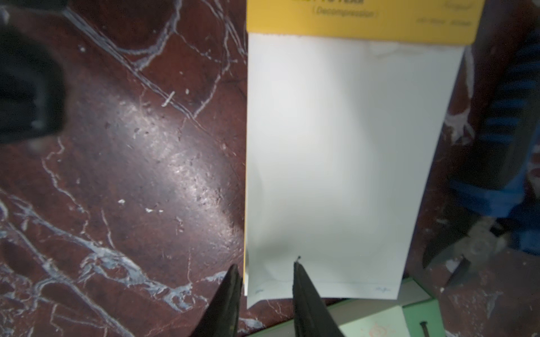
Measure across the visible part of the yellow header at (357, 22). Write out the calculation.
Real span ≈ 9.1 cm
Endpoints: (247, 22), (478, 22)
Span in pixels = 478 − 247 = 231 px
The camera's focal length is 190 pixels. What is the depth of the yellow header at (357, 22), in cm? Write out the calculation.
Distance = focal length × real span ÷ span in pixels = 190 × 9.1 ÷ 231 = 7.5 cm
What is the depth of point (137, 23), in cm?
8.5
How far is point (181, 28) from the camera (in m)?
0.086
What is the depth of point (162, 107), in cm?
9.5
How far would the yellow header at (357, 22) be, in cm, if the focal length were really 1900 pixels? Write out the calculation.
Distance = focal length × real span ÷ span in pixels = 1900 × 9.1 ÷ 231 = 74.8 cm
